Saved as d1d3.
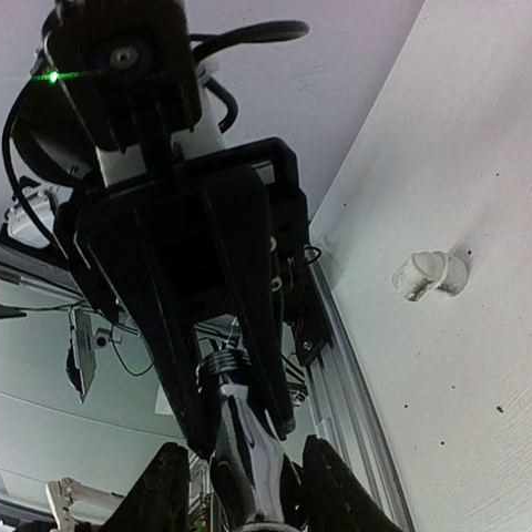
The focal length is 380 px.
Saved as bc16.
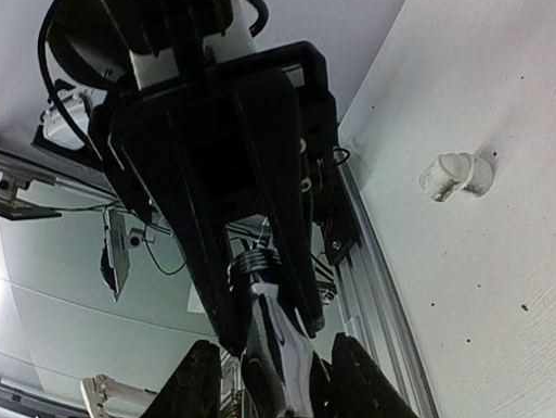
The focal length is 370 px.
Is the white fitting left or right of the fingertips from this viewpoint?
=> right
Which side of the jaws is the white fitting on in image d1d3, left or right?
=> right
